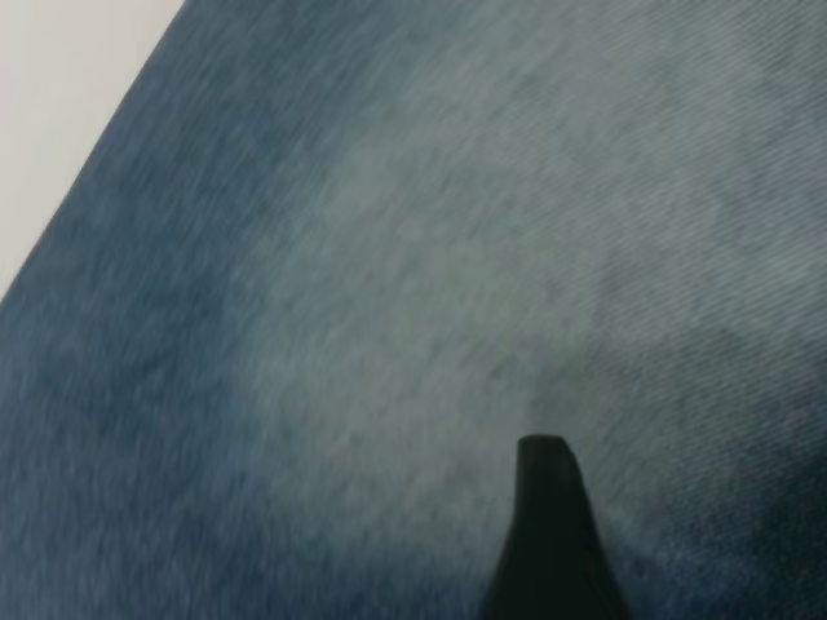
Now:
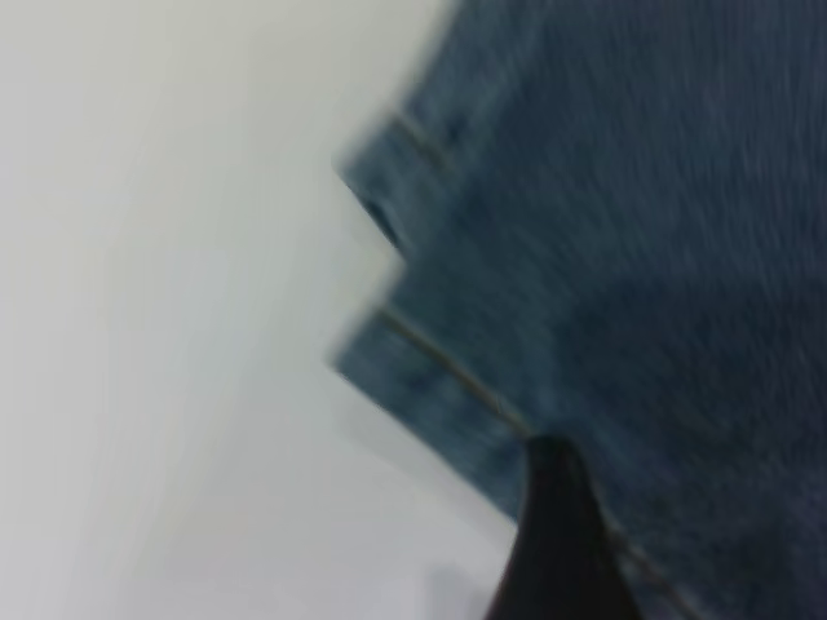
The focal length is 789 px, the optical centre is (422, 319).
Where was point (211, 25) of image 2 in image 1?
[21, 187]
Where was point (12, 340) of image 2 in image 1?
out of view
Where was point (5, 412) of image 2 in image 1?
out of view
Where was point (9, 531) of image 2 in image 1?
out of view
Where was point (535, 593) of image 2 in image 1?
on the gripper
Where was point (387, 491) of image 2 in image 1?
out of view
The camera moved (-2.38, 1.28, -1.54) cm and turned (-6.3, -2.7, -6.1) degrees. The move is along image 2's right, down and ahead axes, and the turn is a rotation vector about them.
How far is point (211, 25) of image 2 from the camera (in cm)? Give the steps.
Match in image 1: (21, 187)
Lens distortion: small
Corrected for the turn = (21, 187) rotated by (6.3, 2.7, 6.1) degrees = (77, 59)
Disparity in x = 77 - 211 = -134 px
Pixels from centre = 77 - 422 = -345 px
Depth = (focal length * move right - pixels from centre * move ahead) / disparity = (789 * (-2.38) - (-345) * (-1.54)) / (-134) = (-1877.82 - 531.3) / (-134) = -2409.12 / (-134) = 18.0 cm
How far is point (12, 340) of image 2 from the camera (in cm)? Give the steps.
Match in image 1: out of view, so can't triangulate
Estimated depth ≈ 19.4 cm
